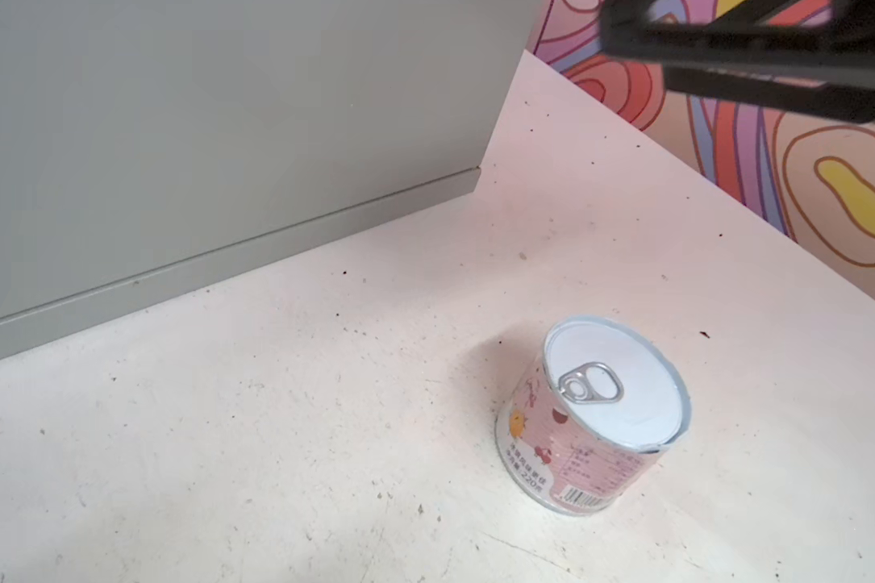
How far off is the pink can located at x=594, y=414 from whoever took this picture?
240 millimeters
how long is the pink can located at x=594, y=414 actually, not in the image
95 millimeters
